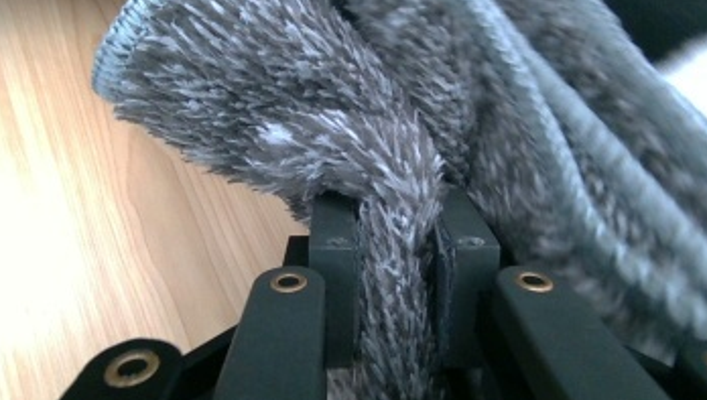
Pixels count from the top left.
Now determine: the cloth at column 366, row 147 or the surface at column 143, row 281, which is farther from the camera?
surface at column 143, row 281
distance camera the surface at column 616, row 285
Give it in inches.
3.6
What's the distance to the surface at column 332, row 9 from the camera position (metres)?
0.090
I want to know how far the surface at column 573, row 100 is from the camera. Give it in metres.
0.093
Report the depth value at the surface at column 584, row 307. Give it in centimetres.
6.6
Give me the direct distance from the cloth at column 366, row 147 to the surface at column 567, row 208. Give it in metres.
0.043
